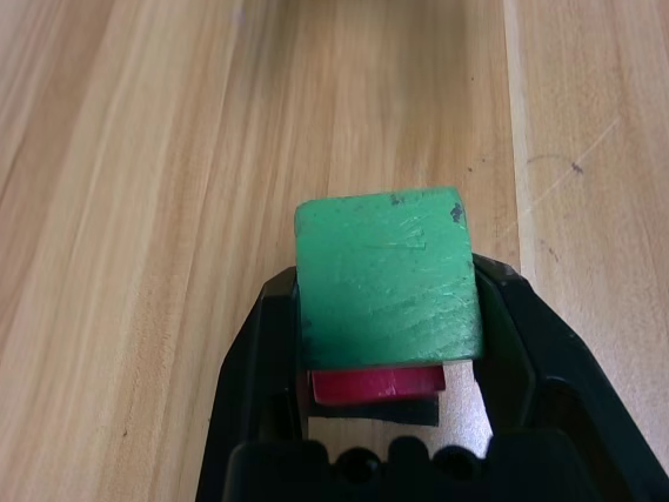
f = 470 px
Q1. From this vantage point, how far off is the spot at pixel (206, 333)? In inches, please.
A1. 7.6

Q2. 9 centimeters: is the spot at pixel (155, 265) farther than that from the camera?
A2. Yep.

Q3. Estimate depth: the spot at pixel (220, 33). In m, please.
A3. 0.246

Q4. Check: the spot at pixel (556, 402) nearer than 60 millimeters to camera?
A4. Nope.

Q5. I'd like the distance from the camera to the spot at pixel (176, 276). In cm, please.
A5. 20.2

